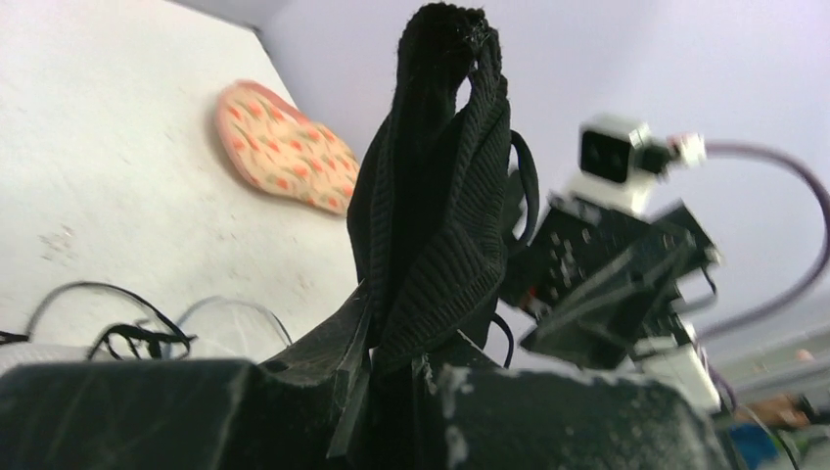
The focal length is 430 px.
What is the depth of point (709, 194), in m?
0.739
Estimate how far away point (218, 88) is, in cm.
64.6
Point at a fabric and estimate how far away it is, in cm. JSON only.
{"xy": [425, 210], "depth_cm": 9.6}
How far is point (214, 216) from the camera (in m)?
0.520
